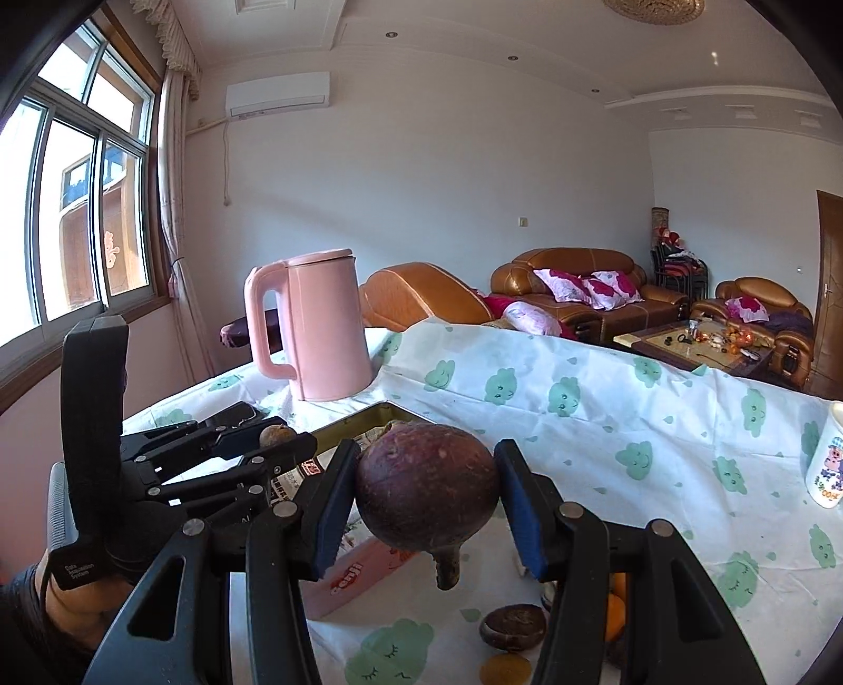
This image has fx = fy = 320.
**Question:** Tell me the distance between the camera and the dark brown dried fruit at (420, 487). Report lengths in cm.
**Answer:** 8.9 cm.

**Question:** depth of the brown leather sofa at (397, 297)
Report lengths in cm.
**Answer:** 154.1 cm.

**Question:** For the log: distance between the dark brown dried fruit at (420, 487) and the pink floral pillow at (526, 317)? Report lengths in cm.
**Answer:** 144.0 cm.

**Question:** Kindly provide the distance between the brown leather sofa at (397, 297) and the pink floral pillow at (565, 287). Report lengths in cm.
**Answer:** 148.6 cm.

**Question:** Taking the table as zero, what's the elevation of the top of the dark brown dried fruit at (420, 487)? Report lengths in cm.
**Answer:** 15.9 cm.

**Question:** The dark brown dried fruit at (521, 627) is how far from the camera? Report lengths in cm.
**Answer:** 13.2 cm.

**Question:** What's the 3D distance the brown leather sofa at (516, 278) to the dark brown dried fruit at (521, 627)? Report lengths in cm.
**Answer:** 264.4 cm.

